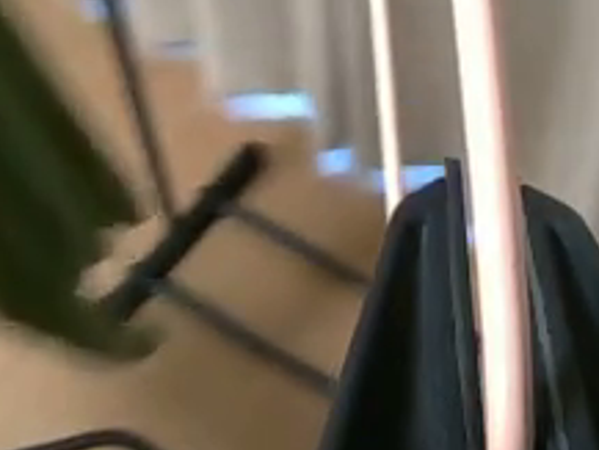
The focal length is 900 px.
- sensor-to-point (346, 70) distance: 1.20 m.
- point (172, 186) distance from viewpoint: 1.36 m.
- estimated depth of point (244, 387): 1.17 m.
- real distance point (244, 387) to point (340, 318): 0.16 m.
